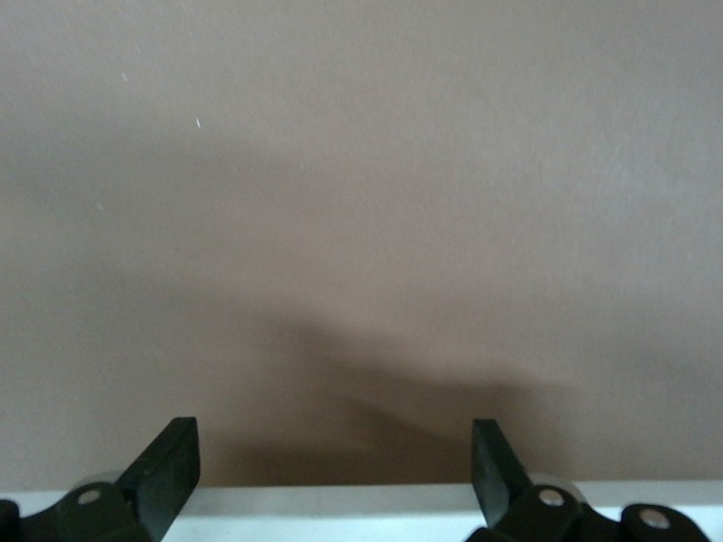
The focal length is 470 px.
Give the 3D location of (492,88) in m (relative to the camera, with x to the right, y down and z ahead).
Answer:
(0.055, -0.076, 0.193)

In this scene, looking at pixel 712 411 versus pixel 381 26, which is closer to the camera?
pixel 381 26

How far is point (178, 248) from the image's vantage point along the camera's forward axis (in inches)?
8.32

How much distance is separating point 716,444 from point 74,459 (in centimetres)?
32.5

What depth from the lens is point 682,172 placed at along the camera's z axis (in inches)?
7.81

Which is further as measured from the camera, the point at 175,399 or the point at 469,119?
the point at 175,399

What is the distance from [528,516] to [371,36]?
6.97 inches

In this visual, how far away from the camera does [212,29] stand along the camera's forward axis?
0.623 feet

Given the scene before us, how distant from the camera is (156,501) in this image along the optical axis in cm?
12.2

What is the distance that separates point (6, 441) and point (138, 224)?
5.40 inches

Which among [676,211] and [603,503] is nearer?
[603,503]

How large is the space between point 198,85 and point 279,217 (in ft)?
0.211

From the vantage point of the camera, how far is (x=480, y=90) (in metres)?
0.193

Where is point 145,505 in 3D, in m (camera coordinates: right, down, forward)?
(-0.054, 0.059, 0.117)

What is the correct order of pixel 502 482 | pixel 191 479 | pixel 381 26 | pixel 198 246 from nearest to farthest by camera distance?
pixel 502 482
pixel 191 479
pixel 381 26
pixel 198 246

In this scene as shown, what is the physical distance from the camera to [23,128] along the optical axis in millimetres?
201

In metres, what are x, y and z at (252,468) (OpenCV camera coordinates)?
(-0.056, 0.101, 0.237)

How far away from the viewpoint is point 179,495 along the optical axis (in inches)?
5.35

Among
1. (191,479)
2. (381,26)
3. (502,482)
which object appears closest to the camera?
(502,482)

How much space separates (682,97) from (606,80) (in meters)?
0.033

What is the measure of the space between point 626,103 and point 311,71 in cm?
13.3

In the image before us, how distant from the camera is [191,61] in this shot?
0.193 meters

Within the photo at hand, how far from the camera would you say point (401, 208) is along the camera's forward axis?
20.5 centimetres
